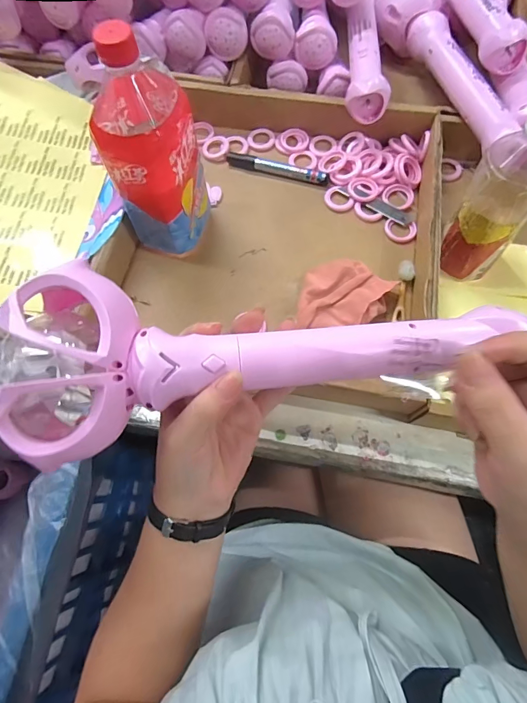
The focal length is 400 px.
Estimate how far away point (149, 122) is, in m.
0.356
